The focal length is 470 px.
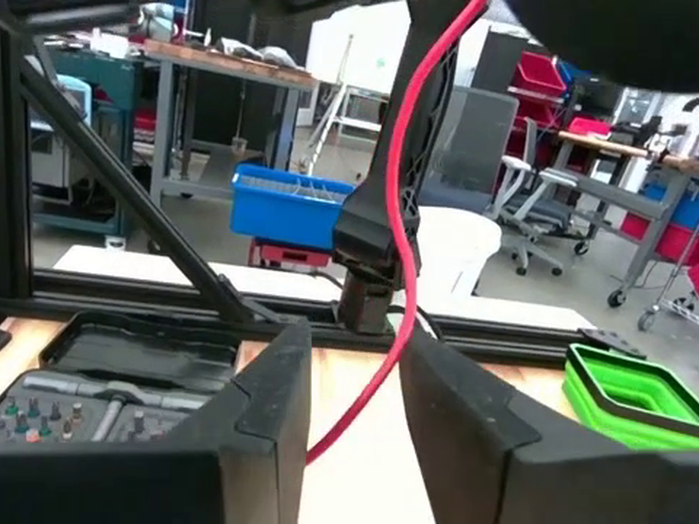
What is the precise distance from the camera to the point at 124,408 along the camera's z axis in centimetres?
33.3

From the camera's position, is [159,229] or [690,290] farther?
[690,290]

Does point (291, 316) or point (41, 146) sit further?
point (41, 146)

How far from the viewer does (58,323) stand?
1.413ft

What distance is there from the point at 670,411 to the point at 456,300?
0.920 ft

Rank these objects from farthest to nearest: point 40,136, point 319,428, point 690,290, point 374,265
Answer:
point 690,290
point 40,136
point 374,265
point 319,428

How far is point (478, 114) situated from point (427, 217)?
1.334 meters

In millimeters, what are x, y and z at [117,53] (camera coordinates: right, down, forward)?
(-983, -884, 1917)

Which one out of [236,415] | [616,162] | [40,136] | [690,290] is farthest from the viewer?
[616,162]

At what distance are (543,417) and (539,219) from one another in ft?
12.134

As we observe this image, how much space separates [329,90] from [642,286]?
2777 mm

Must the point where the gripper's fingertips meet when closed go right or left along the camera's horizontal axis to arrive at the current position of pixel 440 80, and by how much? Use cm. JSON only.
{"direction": "right", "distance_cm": 8.1}

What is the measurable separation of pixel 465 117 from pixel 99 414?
2.804 meters

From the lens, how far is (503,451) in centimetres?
6.1

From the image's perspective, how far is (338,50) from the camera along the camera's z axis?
149.85 inches

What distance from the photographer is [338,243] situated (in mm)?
485

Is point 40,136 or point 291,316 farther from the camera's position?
point 40,136

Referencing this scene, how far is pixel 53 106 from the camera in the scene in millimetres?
368

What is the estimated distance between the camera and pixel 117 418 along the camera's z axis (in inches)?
12.67

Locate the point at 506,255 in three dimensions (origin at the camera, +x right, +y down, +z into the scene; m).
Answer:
(1.165, -0.048, 3.636)

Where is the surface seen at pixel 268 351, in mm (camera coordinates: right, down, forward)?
(-15, 17, 88)

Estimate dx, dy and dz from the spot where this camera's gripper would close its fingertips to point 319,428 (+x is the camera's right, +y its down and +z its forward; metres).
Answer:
(-0.028, 0.119, 0.280)

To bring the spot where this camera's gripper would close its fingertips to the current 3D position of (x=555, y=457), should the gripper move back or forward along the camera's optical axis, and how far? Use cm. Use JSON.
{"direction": "back", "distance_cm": 5.6}

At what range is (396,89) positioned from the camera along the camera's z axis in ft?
1.443

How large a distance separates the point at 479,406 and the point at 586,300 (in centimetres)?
344.1

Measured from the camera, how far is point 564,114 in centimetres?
398.6

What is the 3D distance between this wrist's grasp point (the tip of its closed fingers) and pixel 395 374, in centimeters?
39.5
